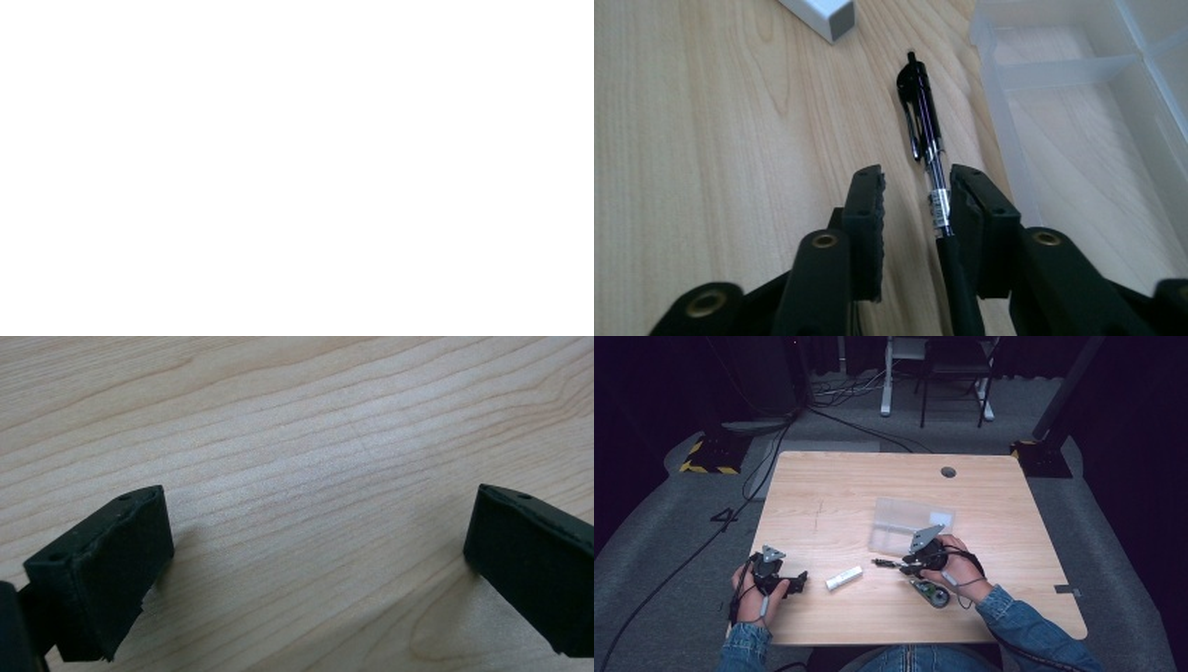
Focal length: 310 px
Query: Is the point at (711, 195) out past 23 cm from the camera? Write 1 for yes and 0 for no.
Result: 0
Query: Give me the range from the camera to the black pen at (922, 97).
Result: 14.6 cm
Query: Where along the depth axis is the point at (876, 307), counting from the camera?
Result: 12.0 cm
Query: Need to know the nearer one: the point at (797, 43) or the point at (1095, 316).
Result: The point at (1095, 316)
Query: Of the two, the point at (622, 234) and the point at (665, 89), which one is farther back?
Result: The point at (665, 89)
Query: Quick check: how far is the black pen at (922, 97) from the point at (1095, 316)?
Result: 11.6 cm
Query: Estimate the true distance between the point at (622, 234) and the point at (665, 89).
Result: 7.2 cm
